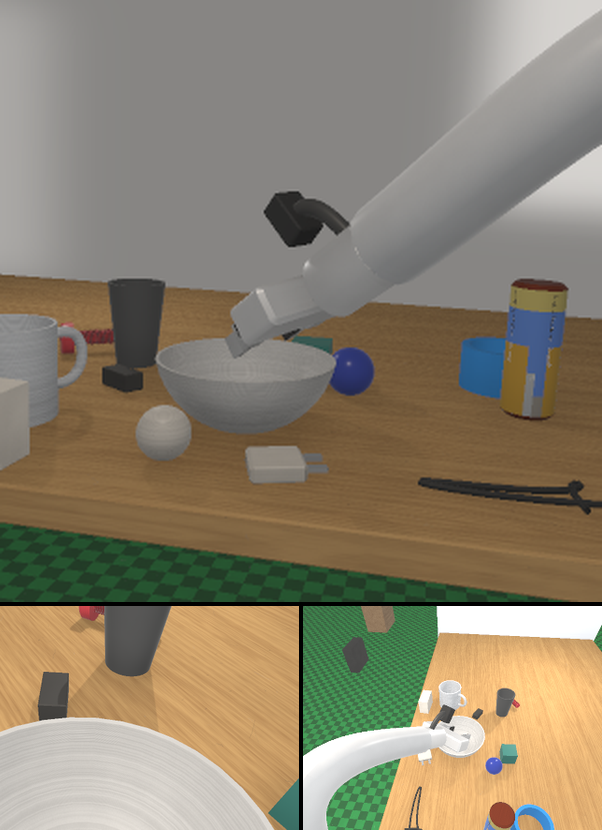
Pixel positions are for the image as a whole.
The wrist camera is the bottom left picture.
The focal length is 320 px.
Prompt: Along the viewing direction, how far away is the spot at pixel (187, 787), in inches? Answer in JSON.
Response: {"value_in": 6.8}

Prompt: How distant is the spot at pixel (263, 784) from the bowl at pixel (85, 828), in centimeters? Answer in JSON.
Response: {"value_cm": 13.4}

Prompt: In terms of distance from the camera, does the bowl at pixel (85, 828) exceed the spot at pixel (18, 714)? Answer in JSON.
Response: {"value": false}

